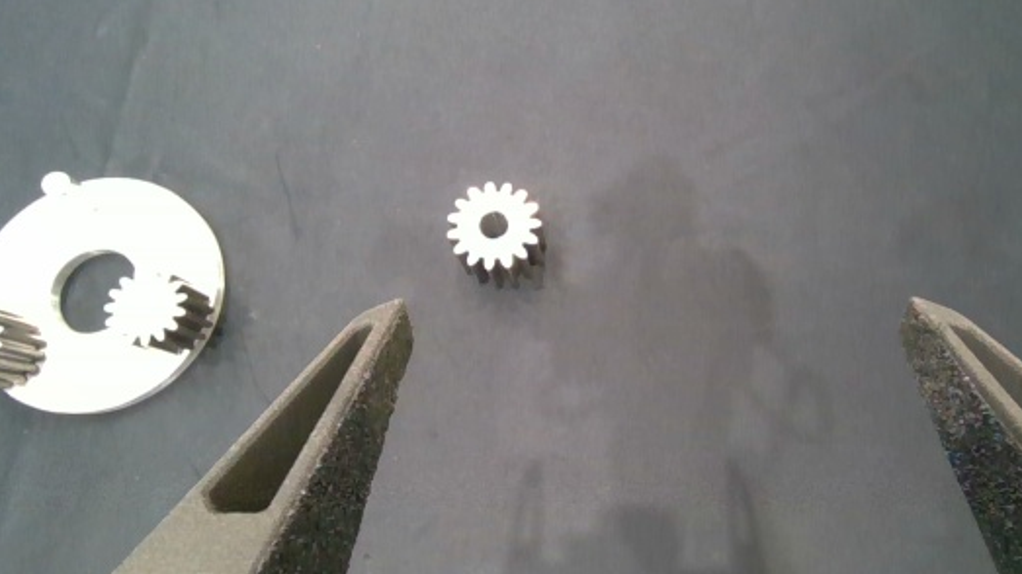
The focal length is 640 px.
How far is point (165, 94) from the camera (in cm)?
39.5
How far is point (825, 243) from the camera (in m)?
0.368
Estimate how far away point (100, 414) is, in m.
0.351
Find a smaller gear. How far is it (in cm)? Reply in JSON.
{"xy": [161, 309], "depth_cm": 32.5}
